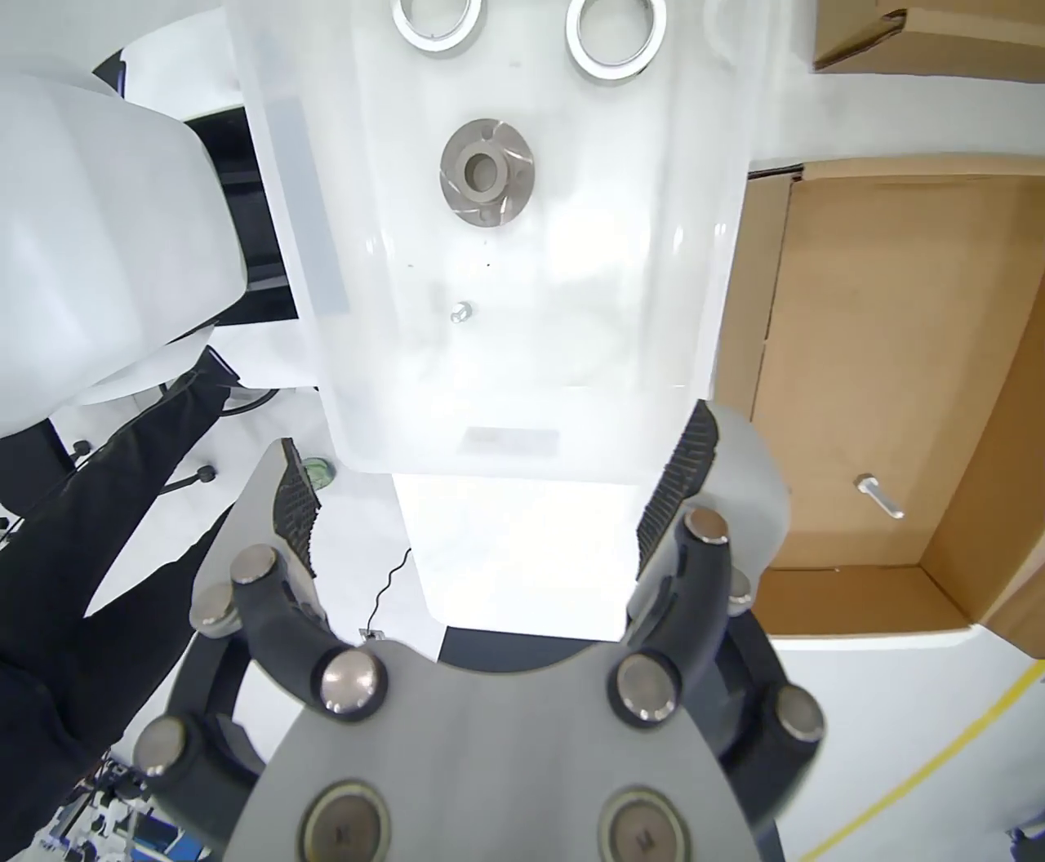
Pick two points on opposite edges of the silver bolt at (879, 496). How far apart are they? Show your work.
Real size ≈ 3.9 cm
Edge pixels: (859, 476), (901, 518)
Size in the image = sqrt((901 - 859)^2 + (518 - 476)^2) = 59 px
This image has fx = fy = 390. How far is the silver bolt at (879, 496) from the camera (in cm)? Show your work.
Distance = focal length * real size / size in the image = 390 * 3.9 / 59 = 25.8 cm
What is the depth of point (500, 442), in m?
0.241
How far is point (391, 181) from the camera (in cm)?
24.0
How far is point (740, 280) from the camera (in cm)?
21.8
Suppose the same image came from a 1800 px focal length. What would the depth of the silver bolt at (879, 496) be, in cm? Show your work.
Distance = focal length * real size / size in the image = 1800 * 3.9 / 59 = 119.0 cm
